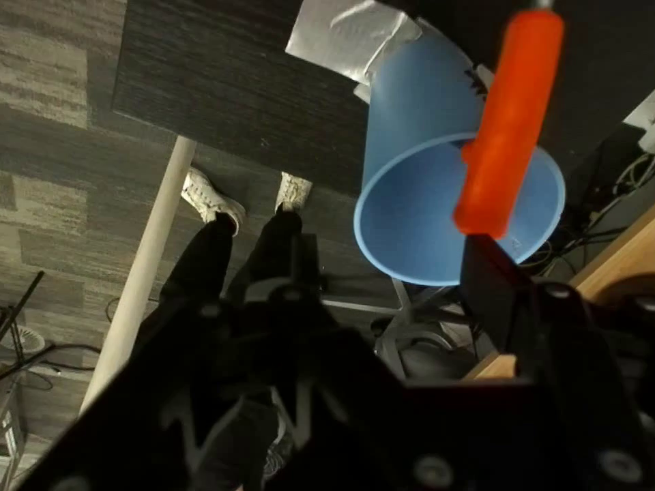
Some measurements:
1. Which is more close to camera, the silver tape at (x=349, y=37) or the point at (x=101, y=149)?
silver tape at (x=349, y=37)
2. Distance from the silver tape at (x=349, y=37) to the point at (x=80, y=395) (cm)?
317.8
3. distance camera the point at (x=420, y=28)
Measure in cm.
32.7
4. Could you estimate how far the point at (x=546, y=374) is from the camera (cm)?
9.3
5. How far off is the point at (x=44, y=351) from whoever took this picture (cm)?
245.8
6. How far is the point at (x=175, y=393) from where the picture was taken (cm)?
8.9
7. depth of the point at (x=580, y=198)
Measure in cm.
158.2
